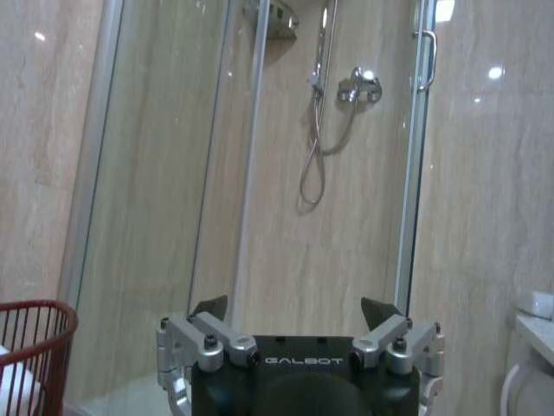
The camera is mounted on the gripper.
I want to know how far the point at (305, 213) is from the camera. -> 55.2 in
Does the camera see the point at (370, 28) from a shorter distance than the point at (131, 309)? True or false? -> False
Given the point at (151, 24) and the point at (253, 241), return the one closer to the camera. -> The point at (151, 24)
